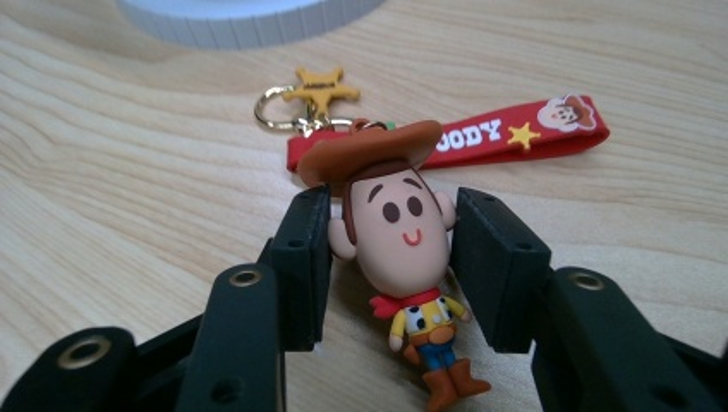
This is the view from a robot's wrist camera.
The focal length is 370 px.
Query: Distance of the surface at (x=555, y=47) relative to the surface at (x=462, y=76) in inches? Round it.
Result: 2
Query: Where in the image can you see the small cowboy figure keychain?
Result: (x=404, y=258)
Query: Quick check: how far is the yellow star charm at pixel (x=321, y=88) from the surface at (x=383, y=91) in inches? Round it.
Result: 1
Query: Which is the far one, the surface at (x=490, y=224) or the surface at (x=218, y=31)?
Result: surface at (x=218, y=31)
